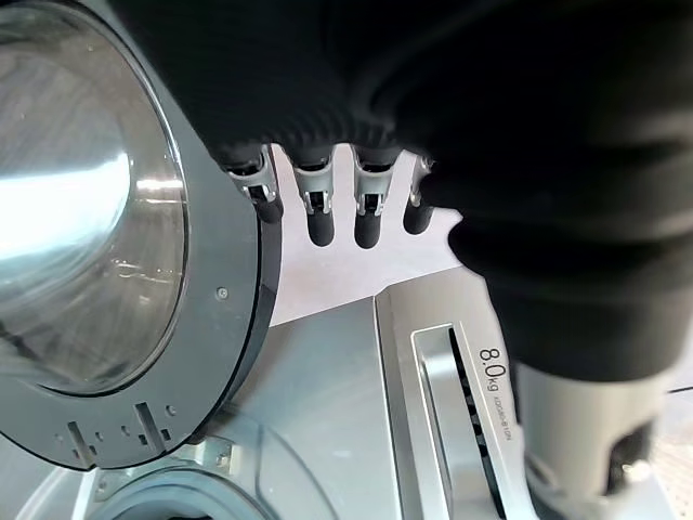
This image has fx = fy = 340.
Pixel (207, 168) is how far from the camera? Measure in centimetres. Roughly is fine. About 24 cm
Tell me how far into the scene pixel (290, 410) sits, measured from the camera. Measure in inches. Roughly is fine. About 11 in
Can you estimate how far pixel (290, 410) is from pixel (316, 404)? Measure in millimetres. About 25 mm
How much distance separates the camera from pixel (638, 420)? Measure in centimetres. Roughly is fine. About 8 cm
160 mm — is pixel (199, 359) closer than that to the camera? No
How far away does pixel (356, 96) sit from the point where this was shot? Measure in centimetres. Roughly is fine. About 7 cm
